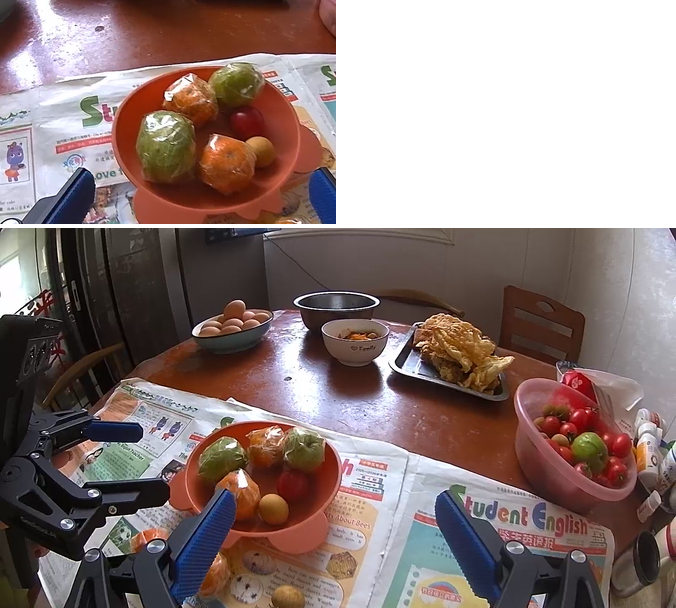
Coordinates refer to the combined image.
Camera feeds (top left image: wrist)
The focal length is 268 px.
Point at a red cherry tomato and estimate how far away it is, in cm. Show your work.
Pixel: (246, 123)
Edge pixels: (229, 126), (264, 120)
Span in the image = √((264 - 229)² + (126 - 120)²) = 36 px
Actual span ≈ 3.0 cm
Distance from the camera = focal length × actual span / span in the image = 268 × 3.0 / 36 = 22.3 cm
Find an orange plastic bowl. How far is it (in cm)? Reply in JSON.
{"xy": [287, 134], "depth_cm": 22.5}
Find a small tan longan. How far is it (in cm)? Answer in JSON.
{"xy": [260, 152], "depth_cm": 20.3}
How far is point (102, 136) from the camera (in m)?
0.212
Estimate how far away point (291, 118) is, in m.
0.228
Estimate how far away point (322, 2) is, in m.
0.395
